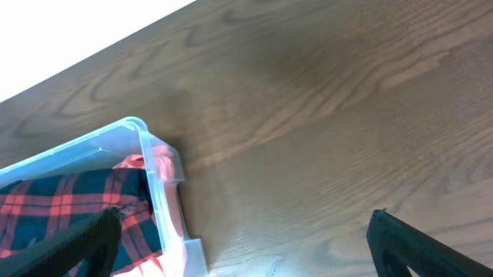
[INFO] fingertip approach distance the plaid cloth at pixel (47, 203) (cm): 23.4
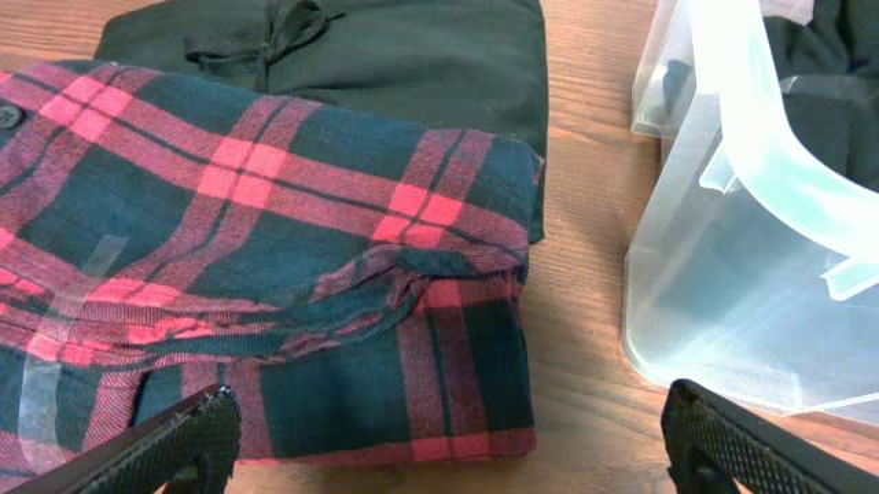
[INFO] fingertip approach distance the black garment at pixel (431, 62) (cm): 19.5
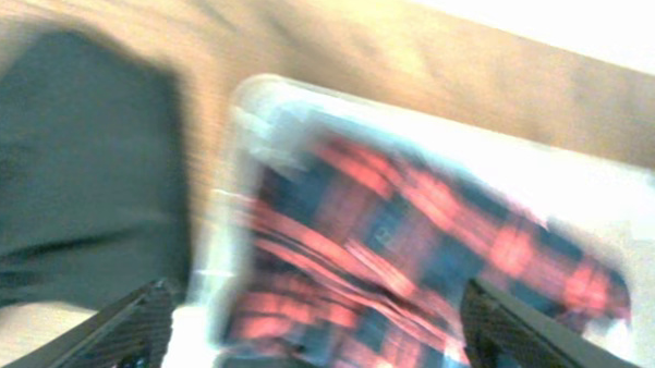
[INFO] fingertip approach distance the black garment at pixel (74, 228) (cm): 19.4
